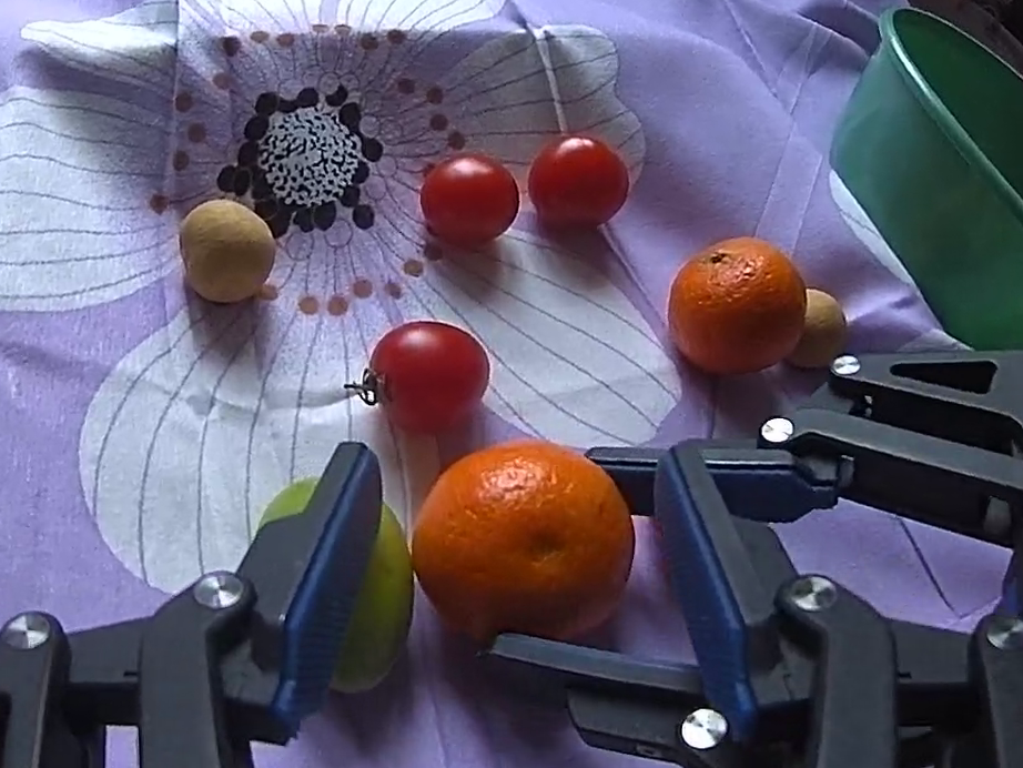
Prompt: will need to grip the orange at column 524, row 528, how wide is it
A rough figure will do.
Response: 4cm

